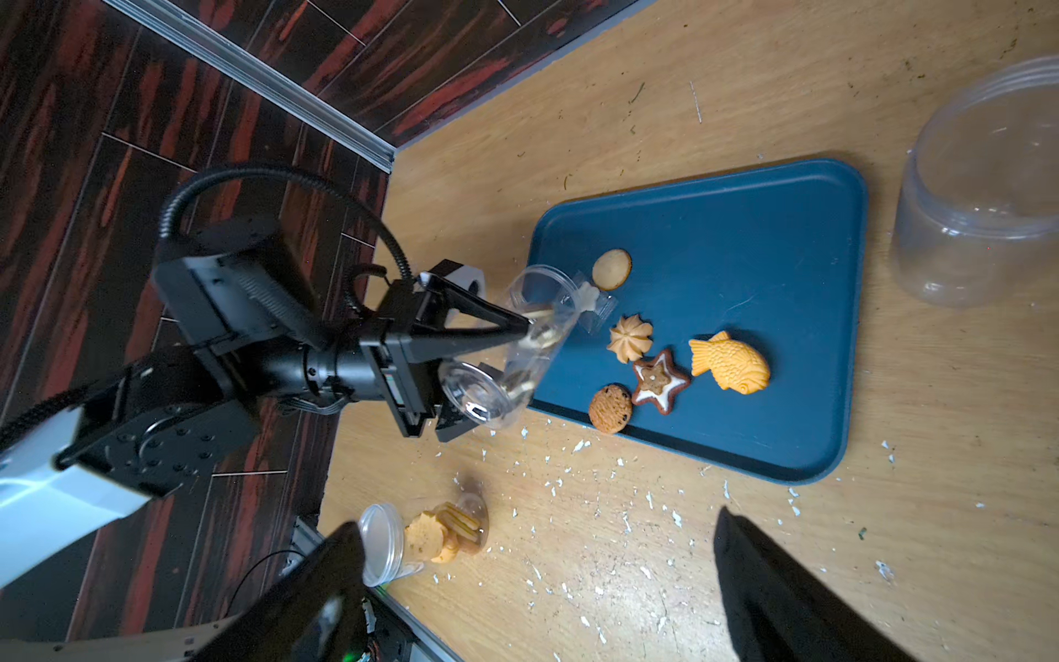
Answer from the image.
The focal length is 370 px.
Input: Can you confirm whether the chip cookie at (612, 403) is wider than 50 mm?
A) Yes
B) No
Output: B
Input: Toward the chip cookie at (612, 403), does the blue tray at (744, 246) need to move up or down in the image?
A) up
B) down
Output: B
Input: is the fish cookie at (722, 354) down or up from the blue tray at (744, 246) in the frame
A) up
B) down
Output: B
